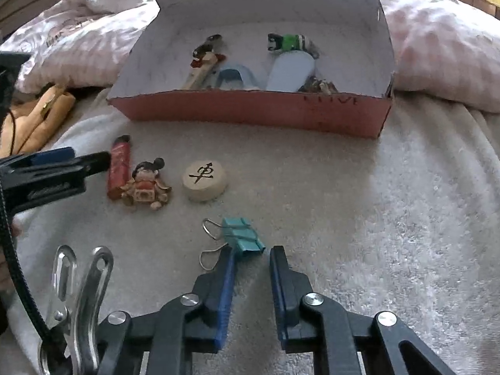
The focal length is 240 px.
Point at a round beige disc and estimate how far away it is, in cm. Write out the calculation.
Pixel: (204, 179)
Opposite edges: (183, 186), (226, 173)
Size in pixels = sqrt((226 - 183)^2 + (186 - 173)^2) = 45 px
True size ≈ 3.0 cm
Depth = focal length * true size / size in pixels = 240 * 3.0 / 45 = 16.0 cm
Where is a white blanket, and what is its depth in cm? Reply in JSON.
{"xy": [437, 221], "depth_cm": 12.4}
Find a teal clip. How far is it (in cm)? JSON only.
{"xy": [238, 234], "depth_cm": 13.0}
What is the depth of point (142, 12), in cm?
35.5
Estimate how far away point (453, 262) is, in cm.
10.6
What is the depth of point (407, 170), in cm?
15.4
